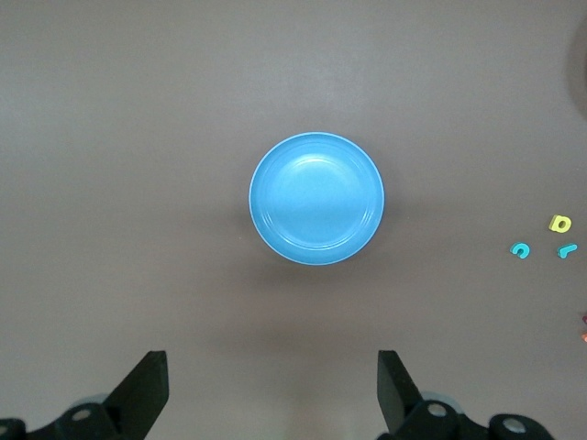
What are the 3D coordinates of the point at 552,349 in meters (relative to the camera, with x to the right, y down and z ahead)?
(0.417, 0.205, 0.573)

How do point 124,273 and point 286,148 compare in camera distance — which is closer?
point 286,148

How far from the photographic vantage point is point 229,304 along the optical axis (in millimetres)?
590

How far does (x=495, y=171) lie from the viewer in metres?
0.517

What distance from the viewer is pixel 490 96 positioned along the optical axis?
0.495 metres

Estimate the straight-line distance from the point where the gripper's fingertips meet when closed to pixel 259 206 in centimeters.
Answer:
38.2

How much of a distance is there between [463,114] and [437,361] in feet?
1.303

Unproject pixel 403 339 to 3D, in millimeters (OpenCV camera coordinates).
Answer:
(177, 191, 586)

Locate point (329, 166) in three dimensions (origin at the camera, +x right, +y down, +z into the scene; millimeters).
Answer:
(49, -85, 526)

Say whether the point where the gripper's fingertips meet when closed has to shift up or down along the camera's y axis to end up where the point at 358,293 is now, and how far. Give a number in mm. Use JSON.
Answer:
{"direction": "down", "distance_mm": 50}

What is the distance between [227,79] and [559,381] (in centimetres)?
71.7

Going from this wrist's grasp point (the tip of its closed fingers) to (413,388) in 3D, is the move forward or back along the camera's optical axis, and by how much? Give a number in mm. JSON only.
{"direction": "back", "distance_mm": 47}

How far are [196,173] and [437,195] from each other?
14.35 inches

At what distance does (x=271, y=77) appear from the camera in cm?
50.5

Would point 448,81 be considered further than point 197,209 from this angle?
No

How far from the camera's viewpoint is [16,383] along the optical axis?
652mm

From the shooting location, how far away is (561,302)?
1.821ft

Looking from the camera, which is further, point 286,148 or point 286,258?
point 286,258

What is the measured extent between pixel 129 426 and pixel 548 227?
60.4 centimetres

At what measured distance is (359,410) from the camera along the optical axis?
24.56 inches

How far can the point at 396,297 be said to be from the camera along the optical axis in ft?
1.873

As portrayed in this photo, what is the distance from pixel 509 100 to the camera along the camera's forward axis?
49.4cm

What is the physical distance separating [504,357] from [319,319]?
1.025 feet

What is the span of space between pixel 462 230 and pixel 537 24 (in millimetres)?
293

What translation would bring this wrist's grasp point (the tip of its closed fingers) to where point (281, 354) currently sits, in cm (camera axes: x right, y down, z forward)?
(-1.6, 16.1, 44.2)
